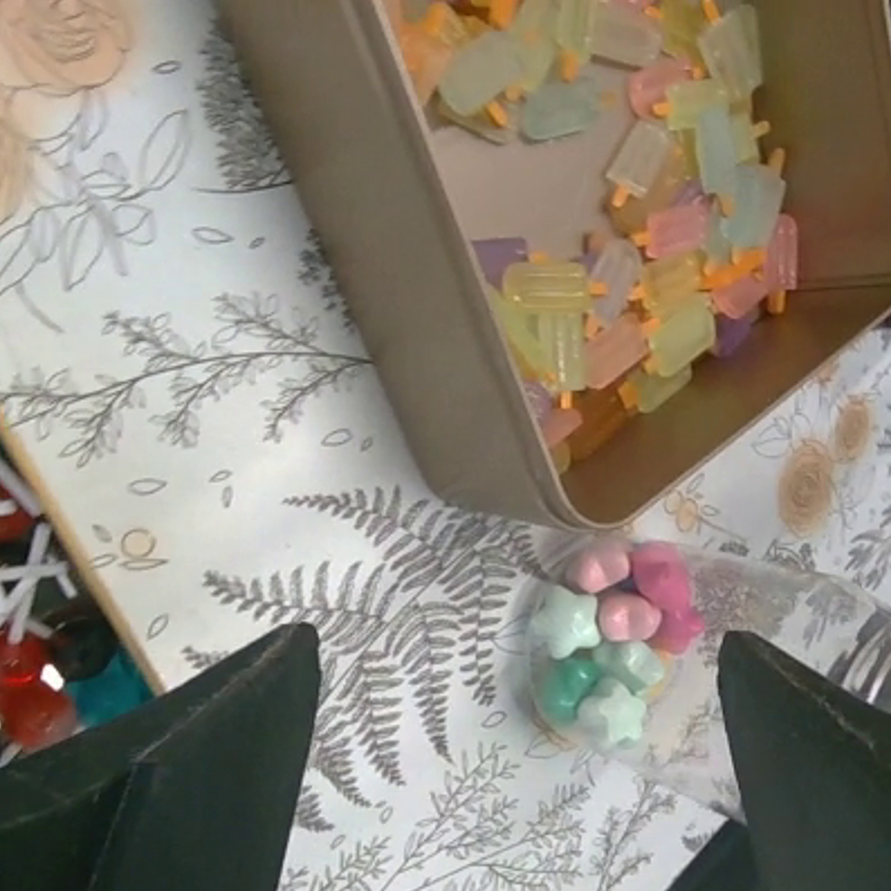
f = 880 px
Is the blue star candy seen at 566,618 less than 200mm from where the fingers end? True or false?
true

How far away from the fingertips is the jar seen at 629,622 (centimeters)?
13.9cm away.

